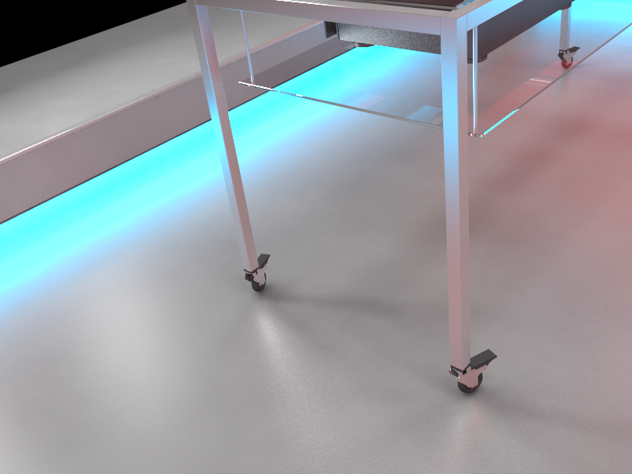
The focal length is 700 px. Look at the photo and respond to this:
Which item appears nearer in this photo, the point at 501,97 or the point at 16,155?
the point at 501,97

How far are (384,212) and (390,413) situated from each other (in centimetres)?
68

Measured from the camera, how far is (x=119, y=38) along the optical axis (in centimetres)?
258

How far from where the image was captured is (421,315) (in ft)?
4.71

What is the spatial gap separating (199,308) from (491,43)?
82 centimetres

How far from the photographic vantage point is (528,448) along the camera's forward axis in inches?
44.5

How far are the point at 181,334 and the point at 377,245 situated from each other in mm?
508

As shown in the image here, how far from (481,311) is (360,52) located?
0.58m

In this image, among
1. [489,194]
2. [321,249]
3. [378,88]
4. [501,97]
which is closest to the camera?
[501,97]

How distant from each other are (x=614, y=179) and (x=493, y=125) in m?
0.90

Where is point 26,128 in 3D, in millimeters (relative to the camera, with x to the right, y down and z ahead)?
(-802, -301, 1913)

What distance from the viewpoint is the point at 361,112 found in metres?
2.35

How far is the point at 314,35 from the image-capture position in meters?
2.45

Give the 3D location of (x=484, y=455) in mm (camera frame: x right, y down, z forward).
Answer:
(271, 350, 1129)

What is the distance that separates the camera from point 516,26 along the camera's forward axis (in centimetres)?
131

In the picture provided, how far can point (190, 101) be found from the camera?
6.97ft

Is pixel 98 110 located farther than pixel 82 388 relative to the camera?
Yes

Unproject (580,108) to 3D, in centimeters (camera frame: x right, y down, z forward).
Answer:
(83, -40, 217)

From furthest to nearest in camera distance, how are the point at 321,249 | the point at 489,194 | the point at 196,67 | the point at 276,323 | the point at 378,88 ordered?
1. the point at 196,67
2. the point at 489,194
3. the point at 321,249
4. the point at 276,323
5. the point at 378,88

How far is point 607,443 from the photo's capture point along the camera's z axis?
112 cm

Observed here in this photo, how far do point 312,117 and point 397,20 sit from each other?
1453mm

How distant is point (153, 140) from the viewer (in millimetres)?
2065

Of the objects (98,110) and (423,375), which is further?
(98,110)
